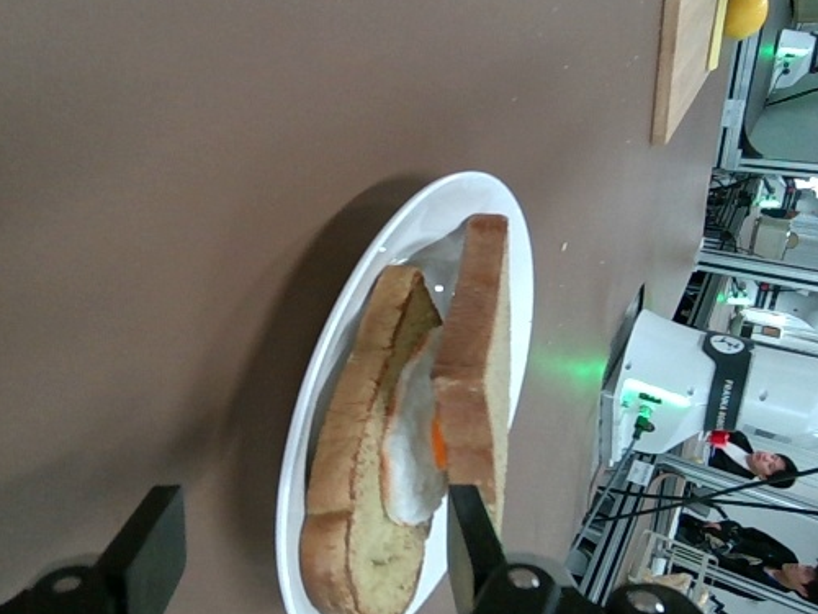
Input: Please say distance from gripper finger tip until the slice seen at (359,559). [inches]
Output: 3.7 in
Input: The plate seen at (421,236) closer than 3 in to the fingertips?
Output: no
